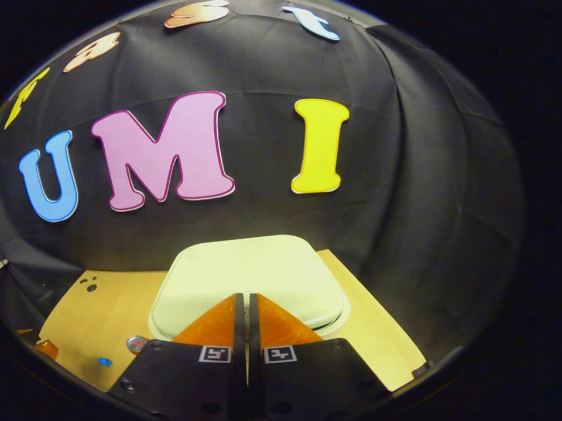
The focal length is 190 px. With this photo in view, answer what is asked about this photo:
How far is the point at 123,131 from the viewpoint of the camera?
11.32 inches

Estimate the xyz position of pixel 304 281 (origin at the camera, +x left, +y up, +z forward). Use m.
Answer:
(-0.029, -0.088, 0.195)

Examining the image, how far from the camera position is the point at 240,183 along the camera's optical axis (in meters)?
0.454

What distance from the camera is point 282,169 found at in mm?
466

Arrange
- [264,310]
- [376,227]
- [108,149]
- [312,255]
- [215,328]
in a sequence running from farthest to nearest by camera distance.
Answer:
[376,227], [108,149], [312,255], [264,310], [215,328]

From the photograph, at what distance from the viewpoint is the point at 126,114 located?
271mm

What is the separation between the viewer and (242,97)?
34.9cm

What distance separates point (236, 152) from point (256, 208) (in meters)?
0.179

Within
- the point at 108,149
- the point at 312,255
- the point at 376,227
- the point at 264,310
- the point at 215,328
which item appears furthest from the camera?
the point at 376,227

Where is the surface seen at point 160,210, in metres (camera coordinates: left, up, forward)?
(0.316, 0.002, 0.425)

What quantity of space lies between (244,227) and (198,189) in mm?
180

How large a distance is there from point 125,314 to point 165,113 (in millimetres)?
668

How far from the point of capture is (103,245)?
41.6 centimetres

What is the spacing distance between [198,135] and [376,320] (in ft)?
2.252

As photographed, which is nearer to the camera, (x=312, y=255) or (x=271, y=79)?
(x=312, y=255)

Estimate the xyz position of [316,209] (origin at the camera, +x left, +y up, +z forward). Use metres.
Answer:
(-0.108, 0.003, 0.563)

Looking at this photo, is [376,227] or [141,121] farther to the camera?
[376,227]

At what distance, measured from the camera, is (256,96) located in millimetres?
357

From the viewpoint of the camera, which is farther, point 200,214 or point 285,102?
point 200,214

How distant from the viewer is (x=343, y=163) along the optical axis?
0.506 meters

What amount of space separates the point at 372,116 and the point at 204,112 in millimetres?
472

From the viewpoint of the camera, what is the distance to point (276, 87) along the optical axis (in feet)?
1.168

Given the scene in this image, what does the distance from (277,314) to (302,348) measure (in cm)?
4.8
